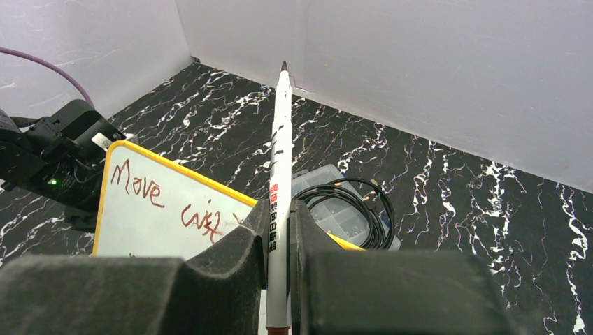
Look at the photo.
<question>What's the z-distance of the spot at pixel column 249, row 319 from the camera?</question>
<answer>Approximately 6.0 centimeters.</answer>
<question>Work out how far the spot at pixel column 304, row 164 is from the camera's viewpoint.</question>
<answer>It's roughly 64.1 centimeters from the lens.</answer>
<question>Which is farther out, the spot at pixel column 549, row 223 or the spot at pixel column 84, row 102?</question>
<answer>The spot at pixel column 549, row 223 is more distant.</answer>
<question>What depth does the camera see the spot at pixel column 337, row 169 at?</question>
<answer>Its depth is about 57.5 centimeters.</answer>
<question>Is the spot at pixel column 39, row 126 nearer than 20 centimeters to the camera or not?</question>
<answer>no</answer>
